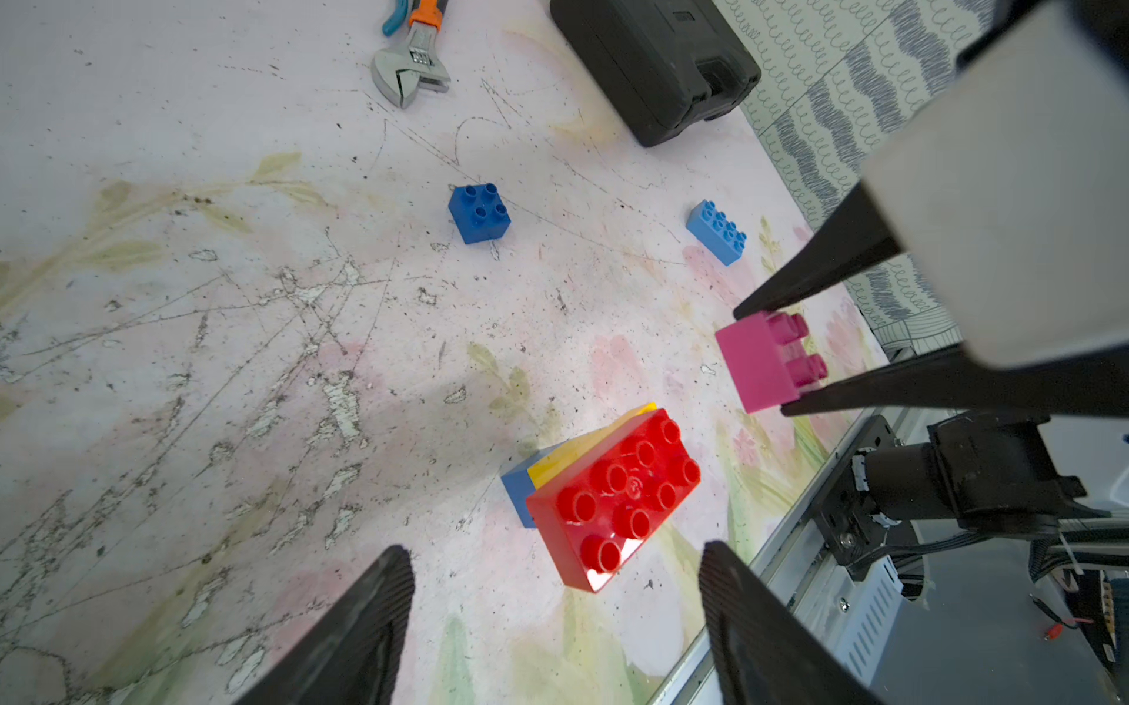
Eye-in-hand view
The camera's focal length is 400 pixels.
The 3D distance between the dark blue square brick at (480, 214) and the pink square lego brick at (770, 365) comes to 205 mm.
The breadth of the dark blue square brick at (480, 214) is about 34 mm.
